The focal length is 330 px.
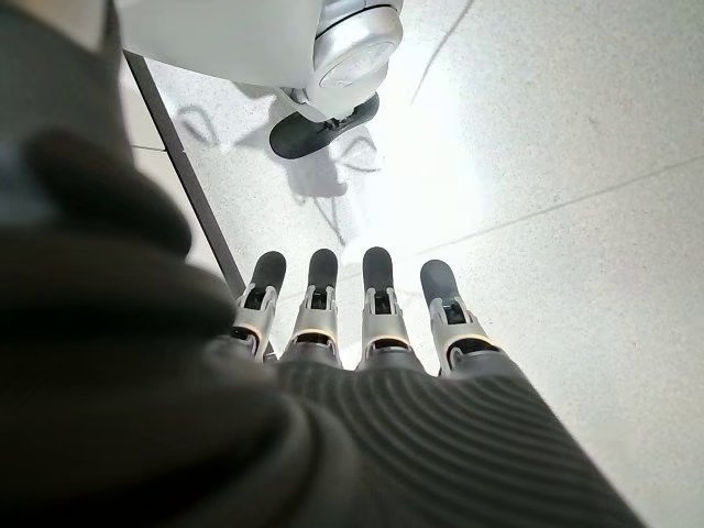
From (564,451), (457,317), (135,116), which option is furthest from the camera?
(135,116)

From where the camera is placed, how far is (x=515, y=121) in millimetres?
489

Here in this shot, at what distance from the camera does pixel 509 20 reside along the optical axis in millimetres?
463

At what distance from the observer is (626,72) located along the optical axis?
1.484 feet

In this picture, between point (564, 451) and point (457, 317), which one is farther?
point (457, 317)

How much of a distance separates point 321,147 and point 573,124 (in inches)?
14.73

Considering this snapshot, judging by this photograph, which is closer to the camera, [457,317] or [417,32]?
[457,317]

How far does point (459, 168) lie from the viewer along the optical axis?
517mm

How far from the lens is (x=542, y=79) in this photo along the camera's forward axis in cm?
47.1

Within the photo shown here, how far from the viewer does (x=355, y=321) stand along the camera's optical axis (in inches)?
23.45

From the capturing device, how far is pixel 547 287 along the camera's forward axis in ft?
1.74

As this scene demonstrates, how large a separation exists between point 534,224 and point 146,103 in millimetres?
624

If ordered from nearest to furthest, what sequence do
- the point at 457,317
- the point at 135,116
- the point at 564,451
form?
the point at 564,451 < the point at 457,317 < the point at 135,116

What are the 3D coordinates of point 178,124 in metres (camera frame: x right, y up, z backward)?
(-0.249, 0.240, -0.556)

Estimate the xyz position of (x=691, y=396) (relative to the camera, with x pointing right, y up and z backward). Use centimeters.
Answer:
(60.8, -21.7, -52.6)

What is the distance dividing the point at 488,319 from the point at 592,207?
22.8cm

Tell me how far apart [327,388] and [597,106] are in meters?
0.61

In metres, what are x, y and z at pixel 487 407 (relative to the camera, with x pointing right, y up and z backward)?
(0.031, -0.027, -0.062)

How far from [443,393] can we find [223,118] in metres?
0.60

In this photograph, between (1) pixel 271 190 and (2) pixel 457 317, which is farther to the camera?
(1) pixel 271 190

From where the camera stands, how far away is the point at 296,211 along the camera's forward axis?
566mm

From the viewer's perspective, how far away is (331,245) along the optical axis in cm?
57.1

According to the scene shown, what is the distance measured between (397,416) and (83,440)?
0.05 m
